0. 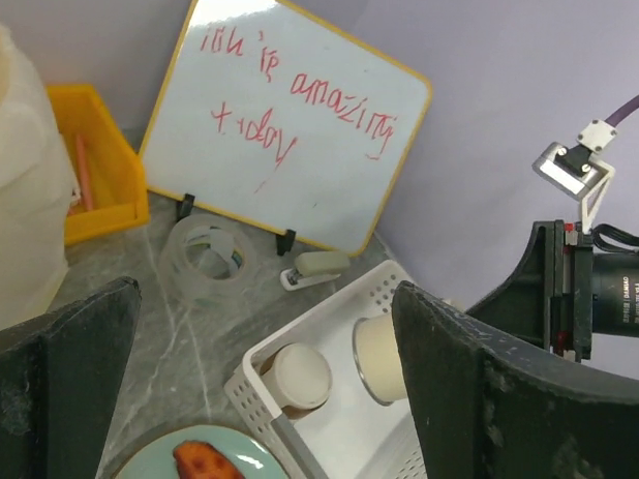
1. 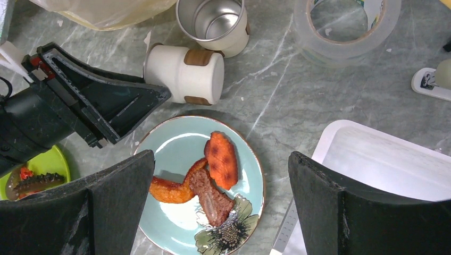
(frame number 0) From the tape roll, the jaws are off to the right as seen in the photo.
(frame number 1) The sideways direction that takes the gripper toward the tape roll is right.
